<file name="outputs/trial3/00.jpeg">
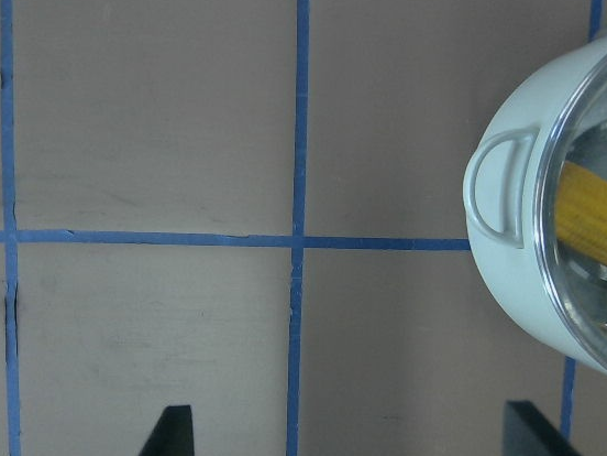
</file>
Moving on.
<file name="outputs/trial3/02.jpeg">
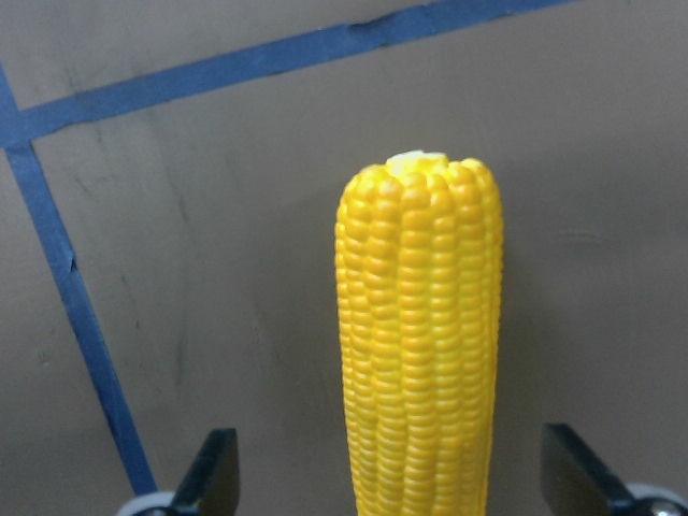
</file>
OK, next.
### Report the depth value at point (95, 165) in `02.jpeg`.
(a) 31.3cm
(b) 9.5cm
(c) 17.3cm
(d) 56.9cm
(c)

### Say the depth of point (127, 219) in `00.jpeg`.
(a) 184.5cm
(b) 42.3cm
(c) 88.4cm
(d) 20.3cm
(b)

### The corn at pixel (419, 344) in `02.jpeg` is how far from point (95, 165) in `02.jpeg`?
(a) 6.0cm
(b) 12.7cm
(b)

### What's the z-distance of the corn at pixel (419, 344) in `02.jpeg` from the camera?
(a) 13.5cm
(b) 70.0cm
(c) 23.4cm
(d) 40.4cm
(a)

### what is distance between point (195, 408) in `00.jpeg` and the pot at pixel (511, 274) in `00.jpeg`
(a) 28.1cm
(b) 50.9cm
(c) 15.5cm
(a)

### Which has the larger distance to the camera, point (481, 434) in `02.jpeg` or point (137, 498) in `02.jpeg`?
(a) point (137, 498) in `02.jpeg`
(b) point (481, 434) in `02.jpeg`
(a)

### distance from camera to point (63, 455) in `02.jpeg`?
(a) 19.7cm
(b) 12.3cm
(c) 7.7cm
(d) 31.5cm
(a)

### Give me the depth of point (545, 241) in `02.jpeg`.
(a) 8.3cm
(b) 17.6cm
(b)

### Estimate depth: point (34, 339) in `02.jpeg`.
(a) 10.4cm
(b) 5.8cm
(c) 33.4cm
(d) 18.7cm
(d)

